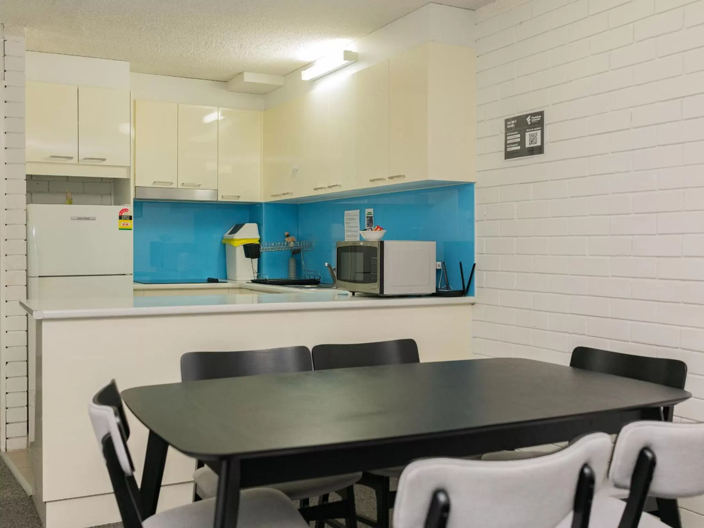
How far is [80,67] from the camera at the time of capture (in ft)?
17.2

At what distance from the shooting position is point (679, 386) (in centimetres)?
246

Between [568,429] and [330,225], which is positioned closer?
[568,429]

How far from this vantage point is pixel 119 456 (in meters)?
1.71

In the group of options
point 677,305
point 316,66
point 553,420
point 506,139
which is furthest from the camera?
point 316,66

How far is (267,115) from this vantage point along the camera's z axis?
19.8ft

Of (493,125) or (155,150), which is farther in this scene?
(155,150)

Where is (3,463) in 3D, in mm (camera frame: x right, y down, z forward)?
(-2056, 1178, 4145)

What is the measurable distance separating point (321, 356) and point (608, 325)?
1439mm

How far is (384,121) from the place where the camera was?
4387 mm

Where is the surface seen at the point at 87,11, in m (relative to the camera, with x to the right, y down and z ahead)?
(-1.60, -1.53, 4.26)

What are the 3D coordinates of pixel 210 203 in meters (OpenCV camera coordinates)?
(-1.28, -0.55, 6.38)

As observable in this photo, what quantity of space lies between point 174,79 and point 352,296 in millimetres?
2900

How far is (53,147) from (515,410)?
4.30 meters

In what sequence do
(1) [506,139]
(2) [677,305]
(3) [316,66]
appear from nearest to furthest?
1. (2) [677,305]
2. (1) [506,139]
3. (3) [316,66]

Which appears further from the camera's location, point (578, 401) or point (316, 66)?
point (316, 66)

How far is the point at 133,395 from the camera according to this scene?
2172mm

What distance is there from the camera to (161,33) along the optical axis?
469 cm

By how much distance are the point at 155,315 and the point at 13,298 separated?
186cm

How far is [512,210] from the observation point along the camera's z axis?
3.92 meters

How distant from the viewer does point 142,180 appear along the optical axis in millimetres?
5633

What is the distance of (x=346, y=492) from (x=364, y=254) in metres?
1.89

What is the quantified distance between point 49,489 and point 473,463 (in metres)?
2.34
